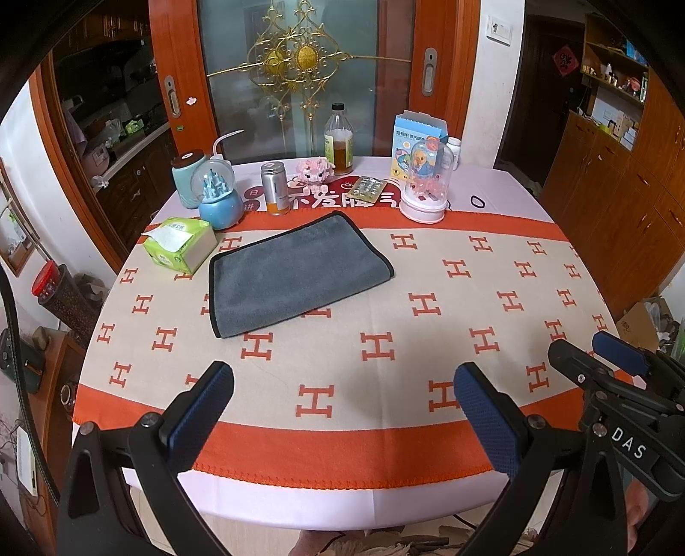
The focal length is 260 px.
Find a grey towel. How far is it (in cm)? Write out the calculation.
Pixel: (265, 282)
Edge pixels: (209, 303), (370, 243)
Apparent size = √((370 - 209)² + (303 - 243)²) = 172 px
True size ≈ 29.2 cm
Depth = focal length × true size / apparent size = 260 × 29.2 / 172 = 44.1 cm
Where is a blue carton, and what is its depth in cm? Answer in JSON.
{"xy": [412, 128], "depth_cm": 52.9}
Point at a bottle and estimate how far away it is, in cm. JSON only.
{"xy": [338, 132], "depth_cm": 57.2}
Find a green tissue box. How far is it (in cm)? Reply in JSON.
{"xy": [179, 244], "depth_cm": 41.1}
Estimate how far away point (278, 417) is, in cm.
30.1
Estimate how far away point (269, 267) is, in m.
0.440
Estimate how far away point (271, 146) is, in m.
0.765
